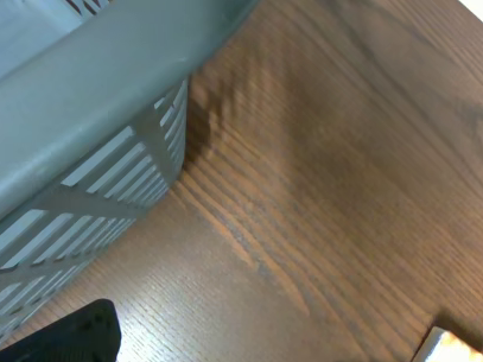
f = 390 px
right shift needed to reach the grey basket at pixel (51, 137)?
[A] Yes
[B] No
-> B
